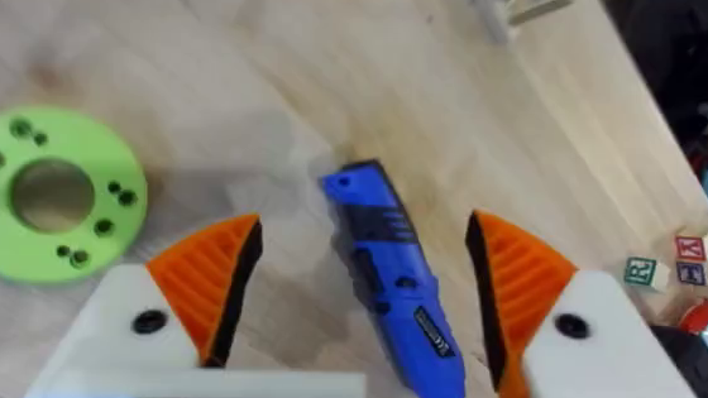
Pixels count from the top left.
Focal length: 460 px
<question>Find which of the blue screwdriver located at (395, 286) and the point at (25, 245) lies farther from the camera. Format: JSON</question>
<answer>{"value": "blue screwdriver located at (395, 286)"}</answer>
<question>Find which of the point at (244, 71) and the point at (674, 115) lies farther from the camera. Format: JSON</question>
<answer>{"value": "point at (674, 115)"}</answer>
<question>Find which of the point at (242, 96) and the point at (362, 319) lies farther from the camera. Format: JSON</question>
<answer>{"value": "point at (362, 319)"}</answer>
<question>Find which of the point at (195, 247) and the point at (524, 47) lies farther from the camera. Format: JSON</question>
<answer>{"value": "point at (524, 47)"}</answer>
